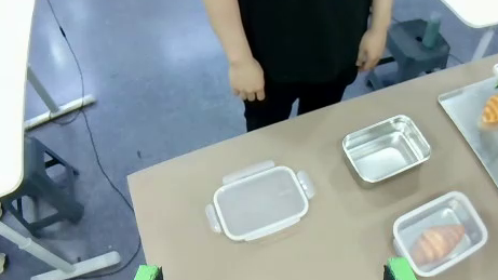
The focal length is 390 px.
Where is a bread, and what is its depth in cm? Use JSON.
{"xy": [497, 109], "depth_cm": 90.2}
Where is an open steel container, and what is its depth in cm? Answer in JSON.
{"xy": [386, 148], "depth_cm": 90.1}
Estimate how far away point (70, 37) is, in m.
2.47
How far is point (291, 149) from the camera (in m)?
0.90
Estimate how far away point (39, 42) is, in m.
2.47
